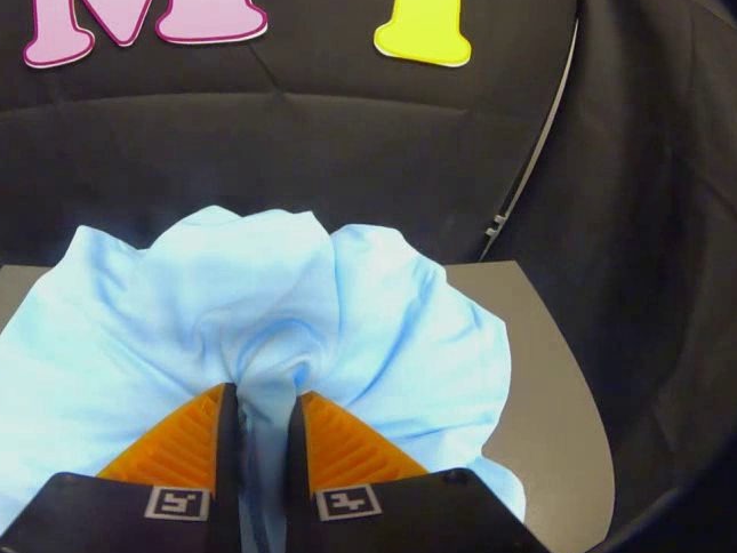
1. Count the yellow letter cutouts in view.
There is one yellow letter cutout.
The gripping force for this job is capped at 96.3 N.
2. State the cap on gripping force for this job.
96.3 N
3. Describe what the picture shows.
A gripper with orange ribbed fingers pinches a light blue cloth over a grey surface, with black fabric and colourful letter cutouts behind it.
4. Quick one: depth of the grey table seen at (543, 384)? Answer in a sentence.
Its depth is about 190 mm.
5. What depth does the camera see the thin pale pole seen at (560, 95) at? Tell me briefly.
Roughly 560 mm from the viewpoint.
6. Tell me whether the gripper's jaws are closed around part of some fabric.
Yes, the jaws are holding a bunched part of the fabric.
